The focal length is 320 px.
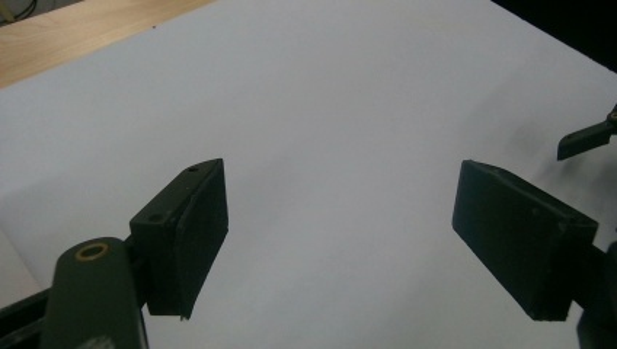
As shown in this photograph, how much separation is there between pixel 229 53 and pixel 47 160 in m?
0.179

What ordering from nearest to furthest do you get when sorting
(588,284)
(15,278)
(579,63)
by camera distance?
(588,284)
(15,278)
(579,63)

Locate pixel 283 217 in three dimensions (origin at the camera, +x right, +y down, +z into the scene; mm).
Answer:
(-19, 32, 238)

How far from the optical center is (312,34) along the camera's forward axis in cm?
34.8

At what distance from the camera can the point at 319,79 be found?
315 millimetres

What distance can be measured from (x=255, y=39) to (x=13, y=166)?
23.2 centimetres

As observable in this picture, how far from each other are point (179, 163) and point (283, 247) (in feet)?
0.345

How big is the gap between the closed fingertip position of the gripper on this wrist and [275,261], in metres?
0.130

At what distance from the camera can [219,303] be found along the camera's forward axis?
0.669 ft

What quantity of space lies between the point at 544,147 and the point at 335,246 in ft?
0.817

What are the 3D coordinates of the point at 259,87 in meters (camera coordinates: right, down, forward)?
(-0.046, -0.082, 0.298)

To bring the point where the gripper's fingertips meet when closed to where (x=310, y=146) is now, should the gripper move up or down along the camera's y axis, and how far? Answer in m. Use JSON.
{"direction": "up", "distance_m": 0.027}

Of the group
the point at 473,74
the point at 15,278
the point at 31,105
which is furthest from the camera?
the point at 473,74

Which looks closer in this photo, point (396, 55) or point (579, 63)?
point (396, 55)

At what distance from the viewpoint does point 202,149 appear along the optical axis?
0.257 m

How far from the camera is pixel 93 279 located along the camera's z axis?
0.185 ft

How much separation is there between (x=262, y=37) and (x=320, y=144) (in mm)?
145

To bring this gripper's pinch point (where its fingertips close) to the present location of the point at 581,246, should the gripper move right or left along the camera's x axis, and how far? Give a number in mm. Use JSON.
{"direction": "right", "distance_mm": 47}

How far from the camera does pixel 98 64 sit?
0.283 metres

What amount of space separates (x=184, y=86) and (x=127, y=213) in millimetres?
125

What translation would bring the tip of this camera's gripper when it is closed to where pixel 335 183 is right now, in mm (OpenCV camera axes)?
(12, 6, 148)

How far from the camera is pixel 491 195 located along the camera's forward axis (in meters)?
0.084

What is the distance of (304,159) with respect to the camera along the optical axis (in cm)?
26.7

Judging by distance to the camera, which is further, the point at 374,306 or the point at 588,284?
the point at 374,306

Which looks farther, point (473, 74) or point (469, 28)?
point (469, 28)

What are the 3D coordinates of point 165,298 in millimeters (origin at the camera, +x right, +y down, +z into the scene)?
(-31, 27, 69)

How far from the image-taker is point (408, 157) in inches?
11.20
